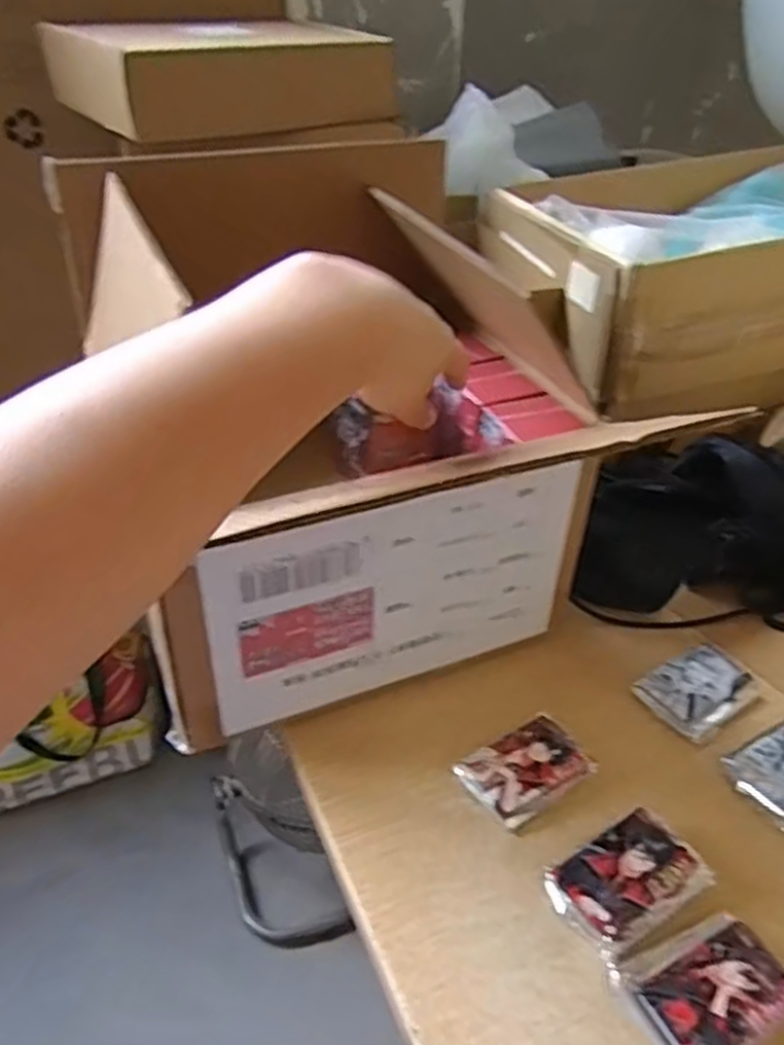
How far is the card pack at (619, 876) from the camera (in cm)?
50.7
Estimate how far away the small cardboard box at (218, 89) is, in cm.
86.0
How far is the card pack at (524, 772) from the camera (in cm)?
57.6
